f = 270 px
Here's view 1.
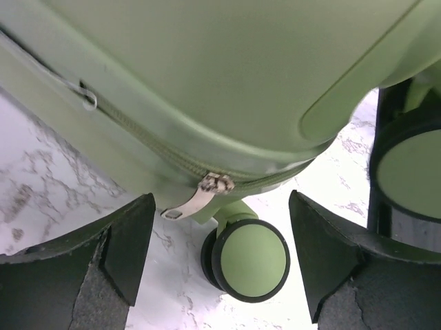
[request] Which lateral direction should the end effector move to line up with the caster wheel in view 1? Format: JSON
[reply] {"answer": "right"}
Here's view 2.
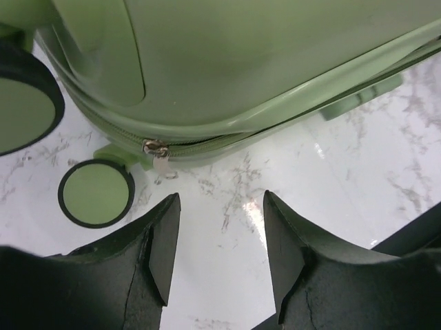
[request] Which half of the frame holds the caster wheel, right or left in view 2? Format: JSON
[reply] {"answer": "left"}
